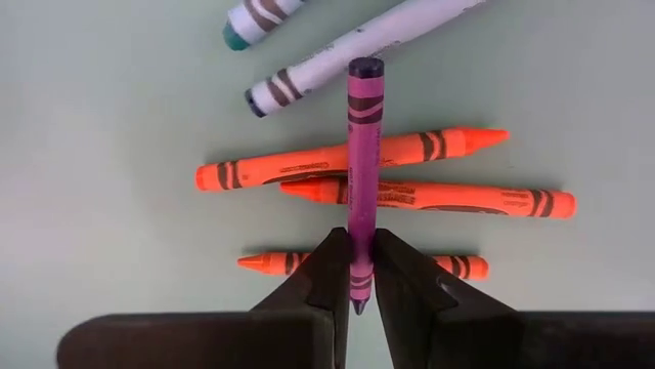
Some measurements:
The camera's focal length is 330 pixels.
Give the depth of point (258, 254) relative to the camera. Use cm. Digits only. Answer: 11.7
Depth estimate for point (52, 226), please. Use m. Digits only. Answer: 0.111
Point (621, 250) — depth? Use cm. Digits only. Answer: 11.4
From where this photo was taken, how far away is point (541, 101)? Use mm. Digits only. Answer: 87
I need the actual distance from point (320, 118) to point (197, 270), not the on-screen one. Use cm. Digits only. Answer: 7.3
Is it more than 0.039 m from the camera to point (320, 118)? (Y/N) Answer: Y
